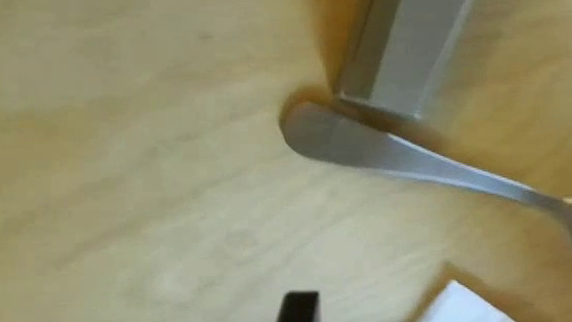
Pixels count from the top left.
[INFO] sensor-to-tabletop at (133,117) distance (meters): 0.339
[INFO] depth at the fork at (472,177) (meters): 0.344
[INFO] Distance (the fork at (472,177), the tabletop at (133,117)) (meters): 0.154
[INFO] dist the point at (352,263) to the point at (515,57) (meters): 0.123
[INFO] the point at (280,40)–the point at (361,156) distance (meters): 0.062
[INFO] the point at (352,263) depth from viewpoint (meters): 0.364
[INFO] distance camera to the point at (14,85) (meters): 0.334
